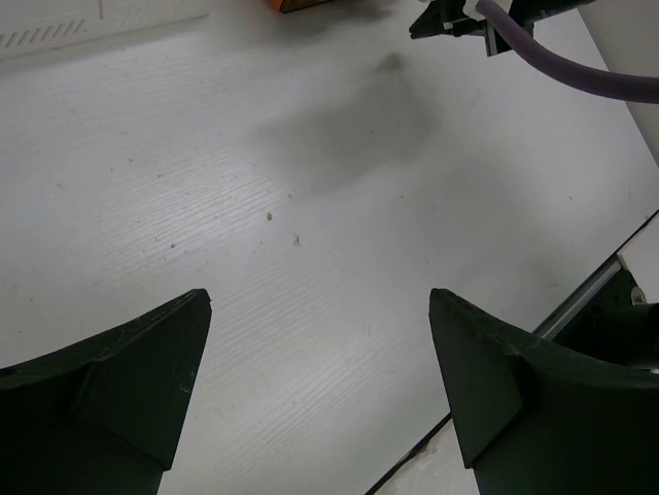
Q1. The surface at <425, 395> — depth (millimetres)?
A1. The range from the camera to the surface at <425, 395> is 322 millimetres.

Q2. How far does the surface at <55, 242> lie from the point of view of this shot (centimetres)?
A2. The depth of the surface at <55, 242> is 23.4 centimetres.

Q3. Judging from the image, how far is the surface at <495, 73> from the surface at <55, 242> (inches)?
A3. The real-world distance between the surface at <495, 73> and the surface at <55, 242> is approximately 17.8 inches.

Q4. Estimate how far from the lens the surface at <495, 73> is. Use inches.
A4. Measured from the camera, the surface at <495, 73> is 17.7 inches away.

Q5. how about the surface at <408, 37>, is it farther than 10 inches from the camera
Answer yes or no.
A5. yes

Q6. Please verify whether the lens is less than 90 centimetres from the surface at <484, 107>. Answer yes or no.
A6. yes

